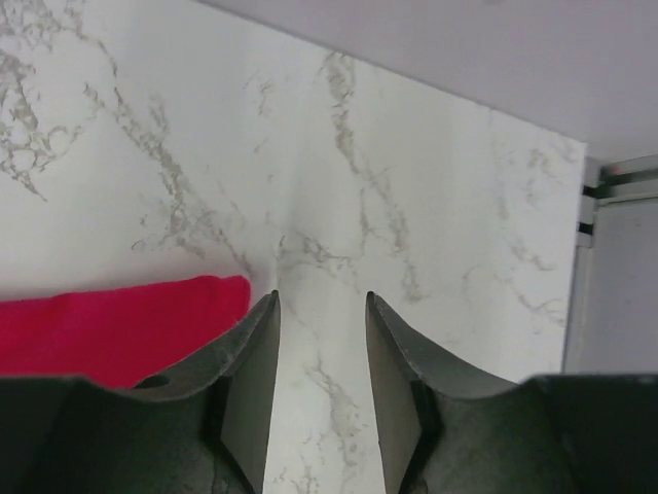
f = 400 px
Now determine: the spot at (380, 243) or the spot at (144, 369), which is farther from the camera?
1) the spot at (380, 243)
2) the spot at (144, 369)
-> 1
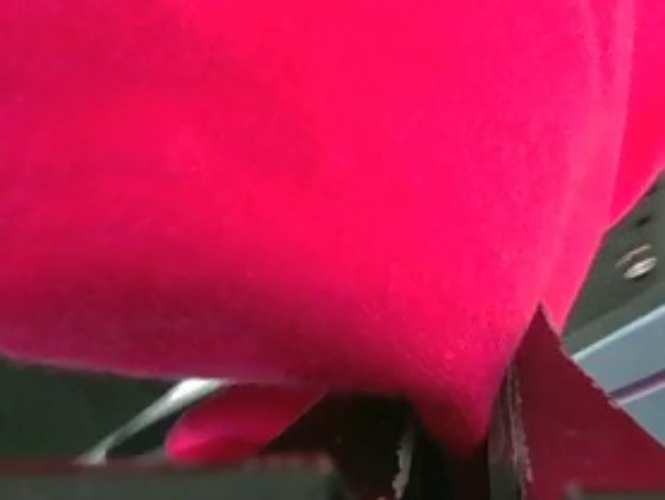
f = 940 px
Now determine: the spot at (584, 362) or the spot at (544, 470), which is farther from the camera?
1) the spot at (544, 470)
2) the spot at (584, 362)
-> 2
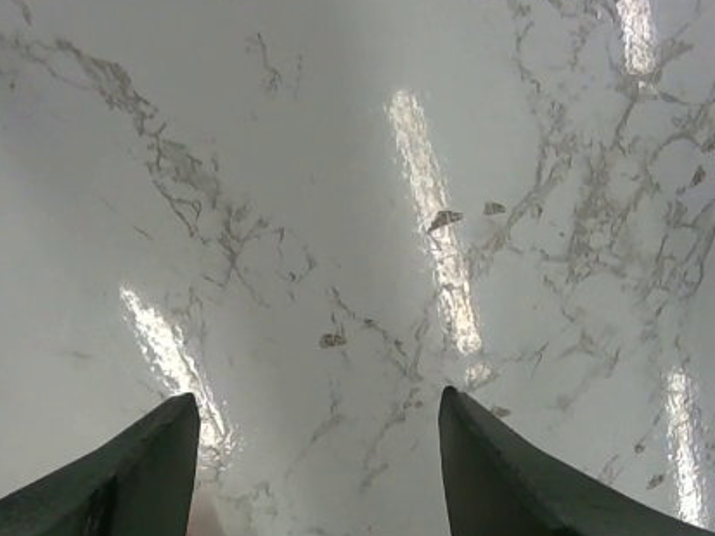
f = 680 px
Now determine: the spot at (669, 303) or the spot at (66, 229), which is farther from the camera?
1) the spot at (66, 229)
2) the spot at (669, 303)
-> 2
